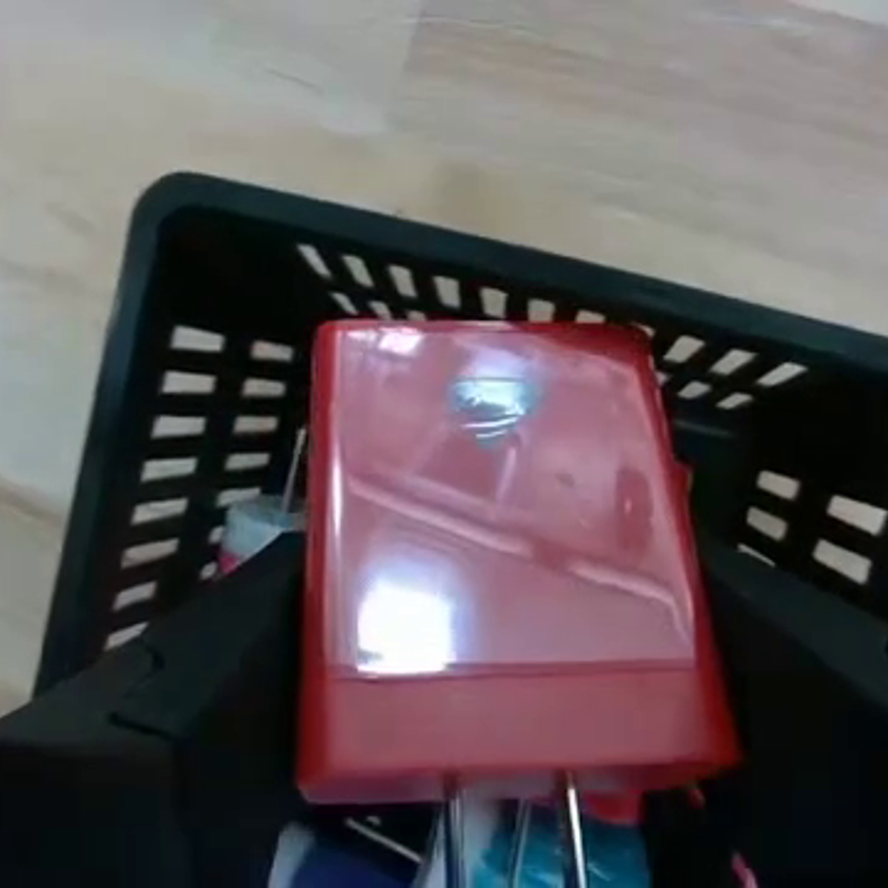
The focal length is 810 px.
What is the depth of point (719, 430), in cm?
14.9
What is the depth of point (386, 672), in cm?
8.5
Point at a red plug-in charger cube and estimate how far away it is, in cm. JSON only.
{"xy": [511, 652], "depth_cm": 8.7}
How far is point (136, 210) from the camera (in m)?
0.109
